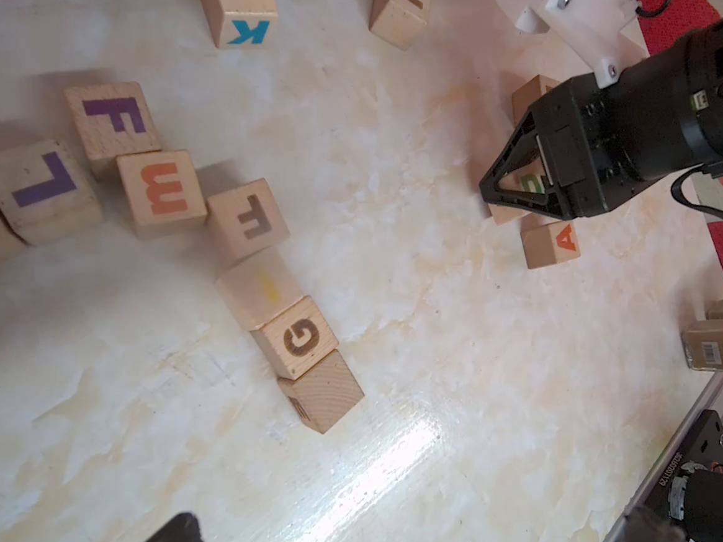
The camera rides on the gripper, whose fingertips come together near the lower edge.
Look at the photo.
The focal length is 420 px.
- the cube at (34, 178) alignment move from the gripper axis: Left by 5.7 in, up by 2.1 in.
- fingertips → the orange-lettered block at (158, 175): 6.8 in.
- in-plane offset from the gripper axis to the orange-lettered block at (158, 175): Left by 4.3 in, up by 1.9 in.
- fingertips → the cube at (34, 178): 7.3 in.
